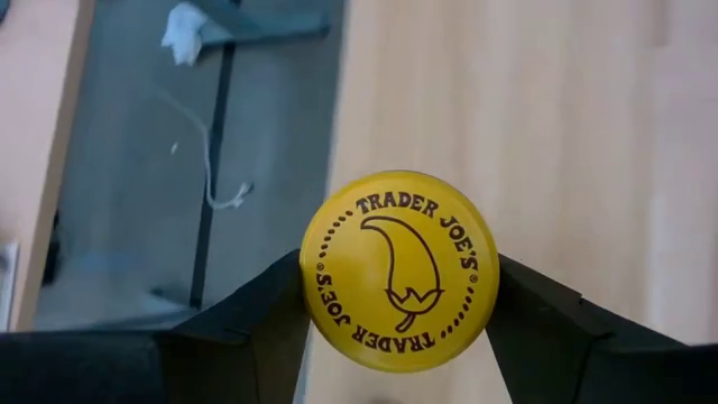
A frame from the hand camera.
Prompt: How far away does the yellow lid at (399, 257) sit from the point where this was shot in m? Just the number.
Response: 0.083

Prompt: Would a ruler show the yellow lid at (399, 257) as wider than 0.097 meters?
Response: No.

